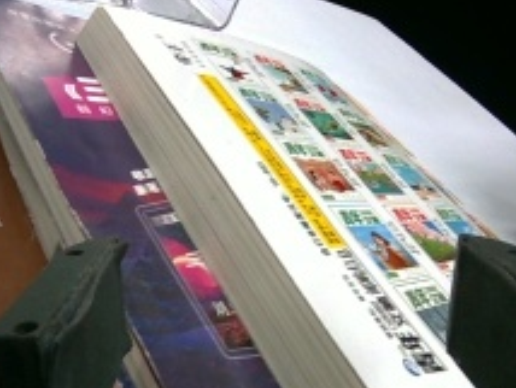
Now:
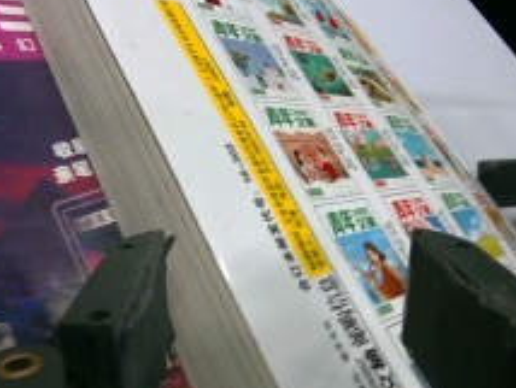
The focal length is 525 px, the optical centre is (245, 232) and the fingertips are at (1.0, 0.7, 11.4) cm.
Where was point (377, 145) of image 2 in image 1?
[376, 172]
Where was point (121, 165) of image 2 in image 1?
[182, 178]
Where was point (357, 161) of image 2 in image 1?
[361, 181]
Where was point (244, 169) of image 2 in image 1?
[273, 178]
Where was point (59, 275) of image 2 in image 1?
[144, 250]
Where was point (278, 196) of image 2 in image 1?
[300, 196]
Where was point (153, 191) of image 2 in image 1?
[207, 192]
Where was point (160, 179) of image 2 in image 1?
[212, 183]
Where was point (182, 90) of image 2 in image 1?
[222, 129]
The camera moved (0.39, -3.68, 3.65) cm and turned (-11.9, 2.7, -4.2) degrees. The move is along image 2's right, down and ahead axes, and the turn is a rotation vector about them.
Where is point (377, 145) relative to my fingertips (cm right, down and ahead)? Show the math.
In image 1: (376, 172)
Lens distortion: small
With the camera's turn undone = (376, 172) rotated by (11.9, -2.7, 4.2) degrees = (363, 68)
Disparity in y = 68 - 145 = -77 px
Pixels from centre = 68 - 232 = -164 px
Depth = (focal length * move down - pixels from centre * move ahead) / disparity = (525 * (-3.68) - (-164) * 3.65) / (-77) = (-1932 - (-598.6)) / (-77) = -1333.4 / (-77) = 17.3 cm
Right of the camera = (x - centre x) * depth / focal length = (377 - 245) * 17.3 / 525 = 4.3 cm
Down from the camera = (y - centre y) * depth / focal length = (145 - 232) * 17.3 / 525 = -2.9 cm
From the fingertips = (right, down, depth) - fingertips = (4.3, -2.9, 17.3) - (1.0, 0.7, 11.4) = (3.3, -3.6, 5.9) cm
Would the fingertips close on that exact spot? no
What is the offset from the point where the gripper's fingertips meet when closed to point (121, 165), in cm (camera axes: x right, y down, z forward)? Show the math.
In image 1: (182, 178)
Lens distortion: small
With the camera's turn undone = (182, 178) rotated by (11.9, -2.7, 4.2) degrees = (162, 57)
Disparity in y = 57 - 165 = -108 px
Pixels from centre = 57 - 232 = -175 px
Depth = (focal length * move down - pixels from centre * move ahead) / disparity = (525 * (-3.68) - (-175) * 3.65) / (-108) = (-1932 - (-638.75)) / (-108) = -1293.25 / (-108) = 12.0 cm
Right of the camera = (x - centre x) * depth / focal length = (121 - 245) * 12.0 / 525 = -2.8 cm
Down from the camera = (y - centre y) * depth / focal length = (165 - 232) * 12.0 / 525 = -1.5 cm
From the fingertips = (right, down, depth) - fingertips = (-2.8, -1.5, 12.0) - (1.0, 0.7, 11.4) = (-3.8, -2.2, 0.6) cm
Would the fingertips close on that exact spot? no
